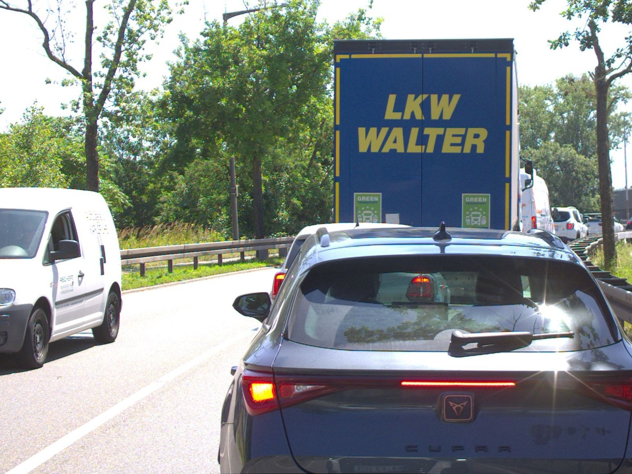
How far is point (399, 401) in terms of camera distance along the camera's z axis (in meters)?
4.46

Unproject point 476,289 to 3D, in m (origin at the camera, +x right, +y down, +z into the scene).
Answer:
(0.58, 0.19, 4.93)

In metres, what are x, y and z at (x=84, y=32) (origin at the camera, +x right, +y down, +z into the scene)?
(-4.88, -4.29, 28.57)

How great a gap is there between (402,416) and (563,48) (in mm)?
12174

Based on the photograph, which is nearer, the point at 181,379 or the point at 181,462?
the point at 181,462

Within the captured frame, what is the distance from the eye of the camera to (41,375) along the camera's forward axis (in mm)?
12711

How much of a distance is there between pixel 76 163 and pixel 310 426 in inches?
1680

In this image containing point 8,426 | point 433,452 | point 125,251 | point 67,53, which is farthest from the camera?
point 67,53

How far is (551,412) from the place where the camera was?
4470mm

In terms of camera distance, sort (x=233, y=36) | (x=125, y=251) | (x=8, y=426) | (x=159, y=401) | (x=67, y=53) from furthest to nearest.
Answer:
(x=233, y=36) > (x=67, y=53) > (x=125, y=251) > (x=159, y=401) > (x=8, y=426)

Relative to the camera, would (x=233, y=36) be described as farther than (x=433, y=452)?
Yes

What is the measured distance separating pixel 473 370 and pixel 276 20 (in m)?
35.4

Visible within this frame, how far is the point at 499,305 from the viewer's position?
15.7ft

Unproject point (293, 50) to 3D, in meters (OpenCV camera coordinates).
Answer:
(-0.67, -5.55, 40.57)

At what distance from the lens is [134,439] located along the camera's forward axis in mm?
9334

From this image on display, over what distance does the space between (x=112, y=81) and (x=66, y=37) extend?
4.49ft

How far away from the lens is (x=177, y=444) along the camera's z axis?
29.6ft

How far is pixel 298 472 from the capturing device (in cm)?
453

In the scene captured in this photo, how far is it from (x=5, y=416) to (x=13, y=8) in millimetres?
18123

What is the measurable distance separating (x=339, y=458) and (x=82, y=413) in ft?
20.6

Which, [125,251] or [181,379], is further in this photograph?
[125,251]

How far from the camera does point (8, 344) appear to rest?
13.2 meters

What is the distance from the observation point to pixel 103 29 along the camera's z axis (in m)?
29.2
